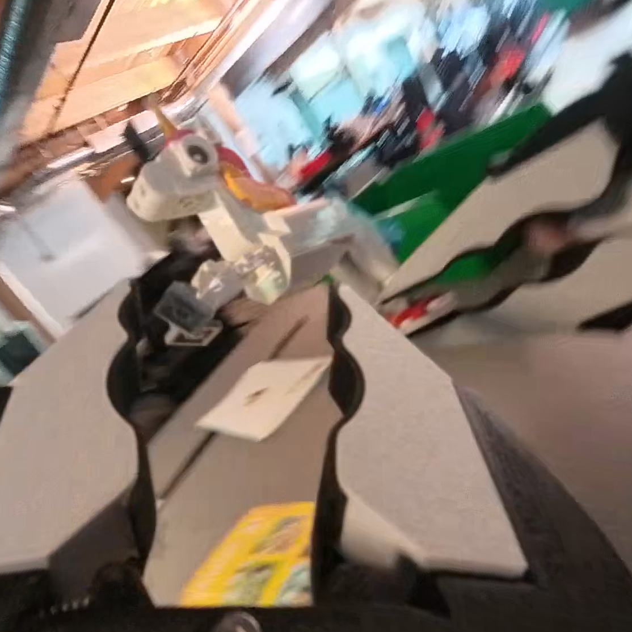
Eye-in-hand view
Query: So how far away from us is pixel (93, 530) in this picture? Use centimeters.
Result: It's 6.0cm away.
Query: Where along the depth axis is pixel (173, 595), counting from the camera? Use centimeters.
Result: I'd estimate 32.8cm.
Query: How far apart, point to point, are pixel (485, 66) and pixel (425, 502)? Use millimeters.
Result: approx 6035mm
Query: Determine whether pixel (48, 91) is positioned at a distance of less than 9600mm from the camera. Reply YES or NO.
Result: YES
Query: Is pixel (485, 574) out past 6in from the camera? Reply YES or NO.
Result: NO
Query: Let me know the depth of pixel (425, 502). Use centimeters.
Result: 7.3cm or so.
